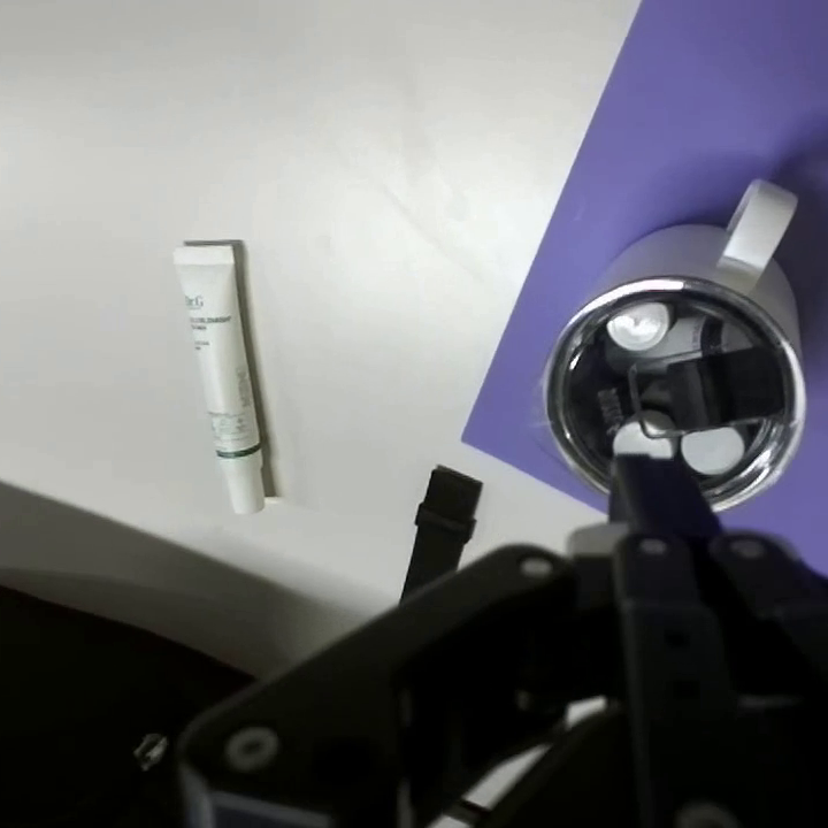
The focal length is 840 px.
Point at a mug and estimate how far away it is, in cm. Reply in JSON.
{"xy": [695, 283], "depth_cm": 26.4}
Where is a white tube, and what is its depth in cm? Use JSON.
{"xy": [204, 260], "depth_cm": 41.7}
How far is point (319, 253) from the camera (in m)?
0.407
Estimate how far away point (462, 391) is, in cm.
41.4
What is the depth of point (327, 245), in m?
0.404
